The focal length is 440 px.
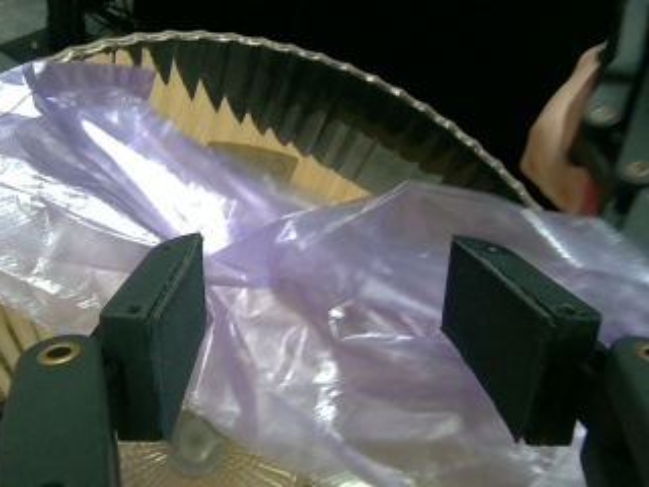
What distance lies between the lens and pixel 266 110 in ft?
0.678

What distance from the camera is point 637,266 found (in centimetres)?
9.5

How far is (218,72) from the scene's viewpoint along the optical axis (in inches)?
7.30

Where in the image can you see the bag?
[63,203]

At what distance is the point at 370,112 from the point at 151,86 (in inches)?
3.86

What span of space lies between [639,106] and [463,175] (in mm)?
72

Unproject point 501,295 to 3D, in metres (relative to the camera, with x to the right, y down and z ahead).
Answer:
(0.031, 0.009, 0.080)

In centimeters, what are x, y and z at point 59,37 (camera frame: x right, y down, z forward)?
(-88.5, -69.1, 138.7)

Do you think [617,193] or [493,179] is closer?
[617,193]

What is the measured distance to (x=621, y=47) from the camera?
146 millimetres

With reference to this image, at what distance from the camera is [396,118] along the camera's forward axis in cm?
20.6

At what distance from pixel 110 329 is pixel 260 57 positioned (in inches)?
6.13

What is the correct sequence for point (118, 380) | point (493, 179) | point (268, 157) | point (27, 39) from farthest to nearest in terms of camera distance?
1. point (27, 39)
2. point (268, 157)
3. point (493, 179)
4. point (118, 380)

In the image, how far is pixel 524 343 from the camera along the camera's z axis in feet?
0.241

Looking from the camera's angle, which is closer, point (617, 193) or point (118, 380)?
point (118, 380)

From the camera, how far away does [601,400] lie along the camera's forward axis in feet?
0.215

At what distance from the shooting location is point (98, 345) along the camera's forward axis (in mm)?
63

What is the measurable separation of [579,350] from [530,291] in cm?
1.1
